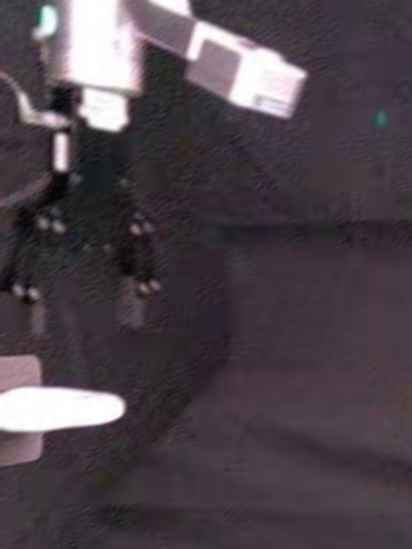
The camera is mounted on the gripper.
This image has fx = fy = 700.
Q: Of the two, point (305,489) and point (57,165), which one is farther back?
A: point (305,489)
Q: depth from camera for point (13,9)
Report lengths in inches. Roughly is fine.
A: 23 in
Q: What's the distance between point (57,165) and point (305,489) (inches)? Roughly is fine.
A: 24 in
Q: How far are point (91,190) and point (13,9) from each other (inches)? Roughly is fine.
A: 8 in
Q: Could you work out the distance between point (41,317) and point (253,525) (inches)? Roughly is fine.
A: 23 in
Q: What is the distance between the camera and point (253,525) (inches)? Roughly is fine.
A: 36 in
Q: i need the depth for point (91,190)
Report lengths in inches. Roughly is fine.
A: 18 in
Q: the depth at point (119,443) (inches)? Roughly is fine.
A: 28 in
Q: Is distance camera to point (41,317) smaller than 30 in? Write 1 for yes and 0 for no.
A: 1
